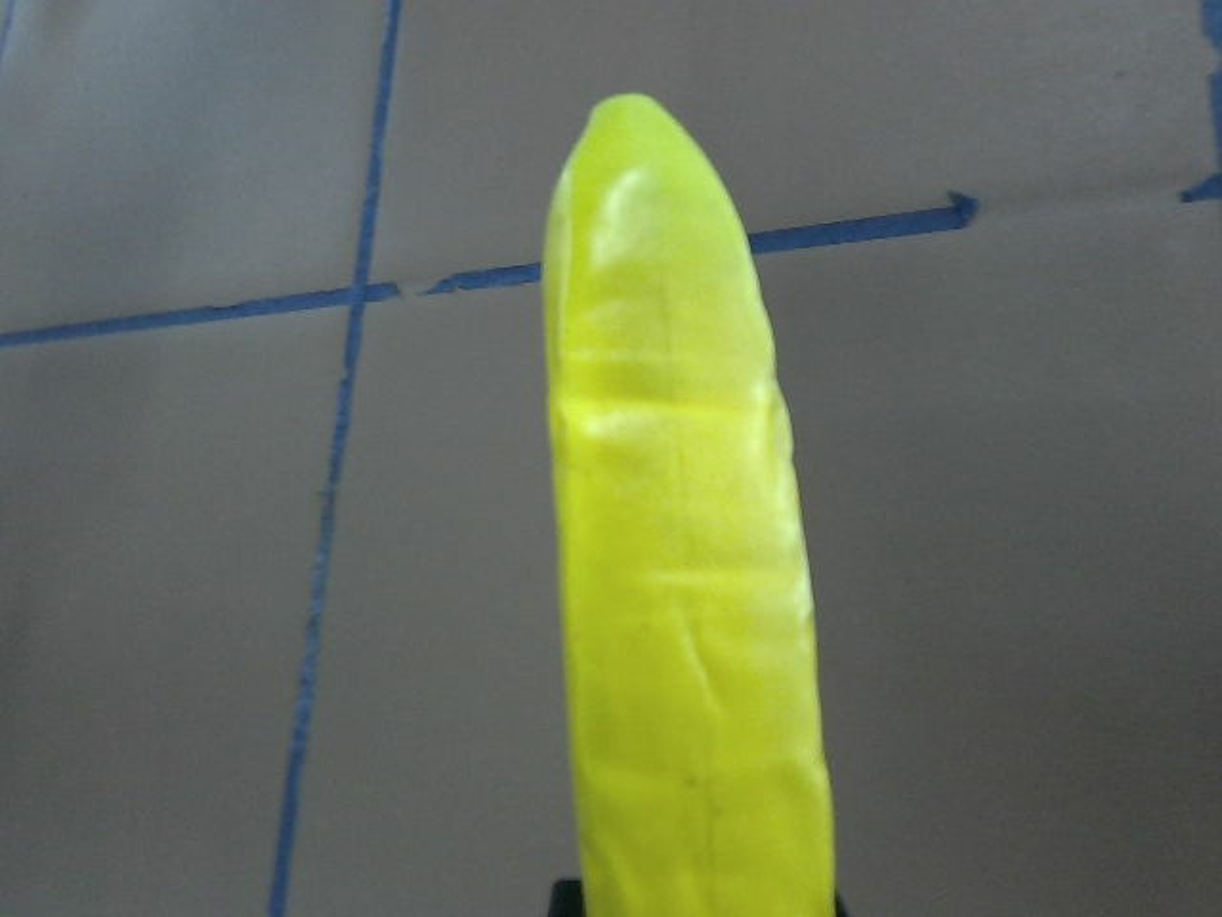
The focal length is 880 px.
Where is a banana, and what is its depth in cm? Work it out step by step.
Location: (684, 581)
Opposite edges: (559, 521), (796, 499)
Apparent size = sqrt((796 - 559)^2 + (521 - 499)^2) = 238 px
Physical size: about 3.3 cm
Distance = focal length * physical size / apparent size = 880 * 3.3 / 238 = 12.2 cm
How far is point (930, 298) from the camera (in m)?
0.349
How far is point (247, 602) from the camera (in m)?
0.459
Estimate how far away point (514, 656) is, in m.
0.389
